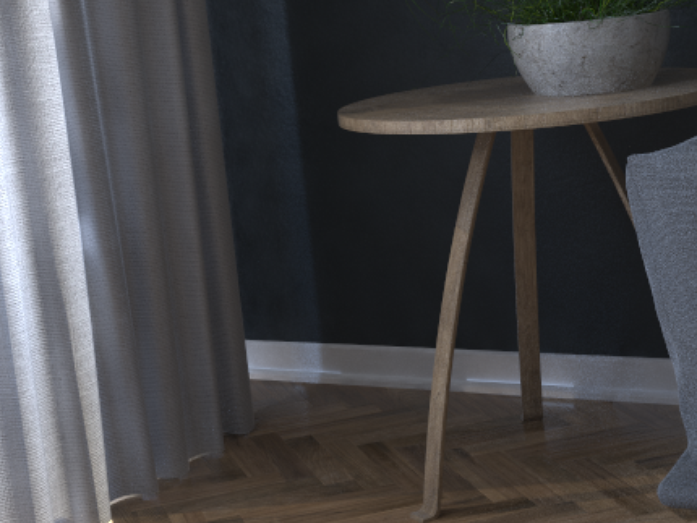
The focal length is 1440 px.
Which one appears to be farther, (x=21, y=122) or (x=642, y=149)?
(x=642, y=149)

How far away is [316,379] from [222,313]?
0.41 meters

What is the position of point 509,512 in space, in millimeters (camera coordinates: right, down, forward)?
(239, 373, 2185)

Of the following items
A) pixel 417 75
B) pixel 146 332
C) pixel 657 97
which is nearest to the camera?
pixel 657 97

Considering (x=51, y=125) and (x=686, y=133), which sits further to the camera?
(x=686, y=133)

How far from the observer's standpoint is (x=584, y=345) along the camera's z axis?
2.67m

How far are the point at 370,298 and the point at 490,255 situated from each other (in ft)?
0.91

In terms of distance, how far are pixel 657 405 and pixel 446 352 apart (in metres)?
0.60

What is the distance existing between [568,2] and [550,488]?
29.6 inches

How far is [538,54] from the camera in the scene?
2.07 metres

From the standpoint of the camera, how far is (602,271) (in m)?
2.62

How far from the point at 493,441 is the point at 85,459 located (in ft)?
2.32

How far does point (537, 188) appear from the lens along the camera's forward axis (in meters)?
2.64

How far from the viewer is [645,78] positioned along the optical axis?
6.85ft

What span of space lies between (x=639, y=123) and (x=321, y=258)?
2.32ft

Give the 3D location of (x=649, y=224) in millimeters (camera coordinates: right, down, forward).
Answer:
(338, -43, 1644)

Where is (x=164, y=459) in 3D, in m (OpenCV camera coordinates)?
(-0.31, 0.33, 2.44)

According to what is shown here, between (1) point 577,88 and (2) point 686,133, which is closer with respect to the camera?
(1) point 577,88

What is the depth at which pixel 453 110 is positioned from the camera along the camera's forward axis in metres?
2.06

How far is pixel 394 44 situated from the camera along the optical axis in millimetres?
2706

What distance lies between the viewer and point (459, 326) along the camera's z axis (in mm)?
2780

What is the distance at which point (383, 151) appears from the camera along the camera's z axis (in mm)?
2768

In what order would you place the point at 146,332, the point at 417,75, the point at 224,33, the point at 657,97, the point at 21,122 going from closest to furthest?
the point at 657,97 → the point at 21,122 → the point at 146,332 → the point at 417,75 → the point at 224,33
